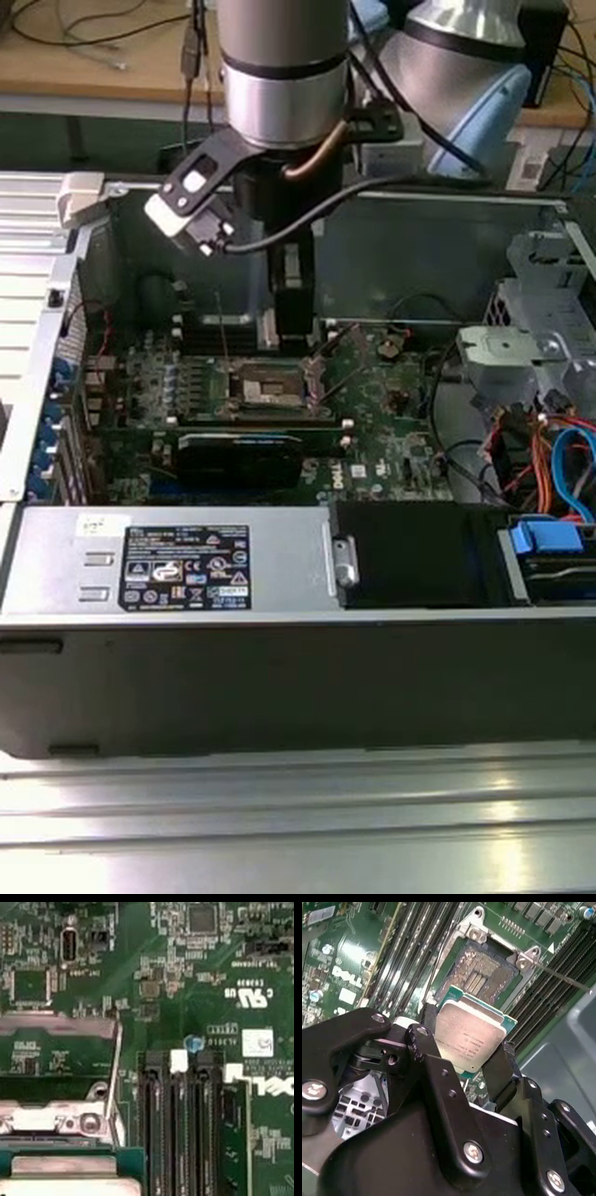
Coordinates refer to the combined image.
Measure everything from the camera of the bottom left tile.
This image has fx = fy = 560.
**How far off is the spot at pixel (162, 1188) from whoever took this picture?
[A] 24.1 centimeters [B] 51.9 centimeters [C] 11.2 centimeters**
A

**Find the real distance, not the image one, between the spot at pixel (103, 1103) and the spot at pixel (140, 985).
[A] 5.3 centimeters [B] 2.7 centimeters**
A

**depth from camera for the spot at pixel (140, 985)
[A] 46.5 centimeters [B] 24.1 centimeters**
B

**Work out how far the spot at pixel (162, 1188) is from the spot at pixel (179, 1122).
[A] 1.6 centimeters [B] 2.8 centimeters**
B

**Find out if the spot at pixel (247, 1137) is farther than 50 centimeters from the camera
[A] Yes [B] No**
B

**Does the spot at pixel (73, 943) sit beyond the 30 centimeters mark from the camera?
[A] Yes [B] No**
B

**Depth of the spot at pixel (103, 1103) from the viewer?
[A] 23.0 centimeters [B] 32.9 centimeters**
A

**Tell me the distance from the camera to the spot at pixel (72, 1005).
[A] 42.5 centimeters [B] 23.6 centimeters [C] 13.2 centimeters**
B

